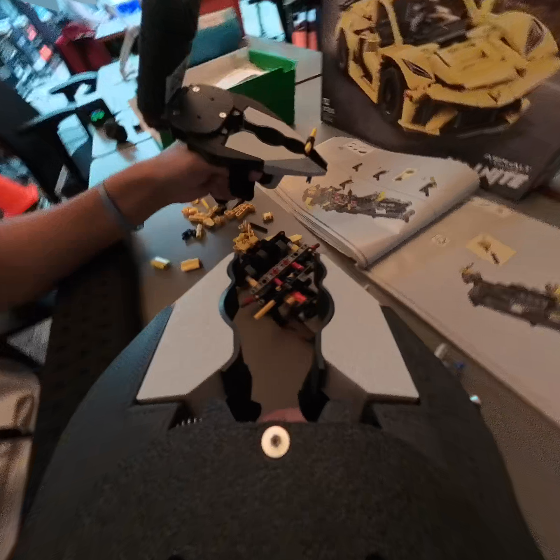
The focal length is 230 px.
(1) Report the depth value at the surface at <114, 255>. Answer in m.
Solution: 0.325 meters.
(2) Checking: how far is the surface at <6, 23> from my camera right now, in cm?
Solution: 338.0 centimeters.
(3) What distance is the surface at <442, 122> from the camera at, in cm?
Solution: 31.0 centimeters.
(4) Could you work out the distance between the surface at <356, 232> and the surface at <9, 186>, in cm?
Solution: 265.5 centimeters.
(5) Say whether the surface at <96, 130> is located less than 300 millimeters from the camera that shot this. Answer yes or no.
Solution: No.
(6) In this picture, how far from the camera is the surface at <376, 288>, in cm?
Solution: 25.4 centimeters.
